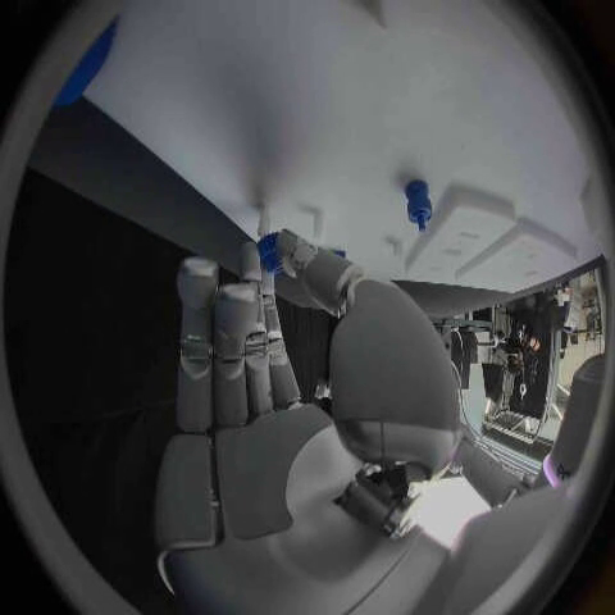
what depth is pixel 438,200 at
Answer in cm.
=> Around 8.0 centimeters.
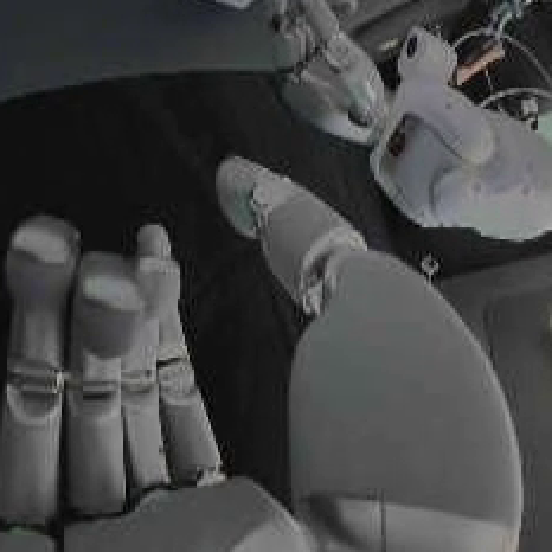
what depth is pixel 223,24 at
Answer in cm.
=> Around 35.4 centimeters.
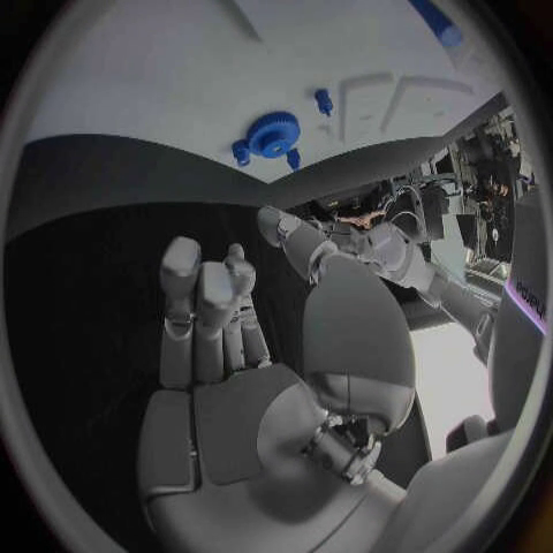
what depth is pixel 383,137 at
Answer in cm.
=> Around 18.0 centimeters.
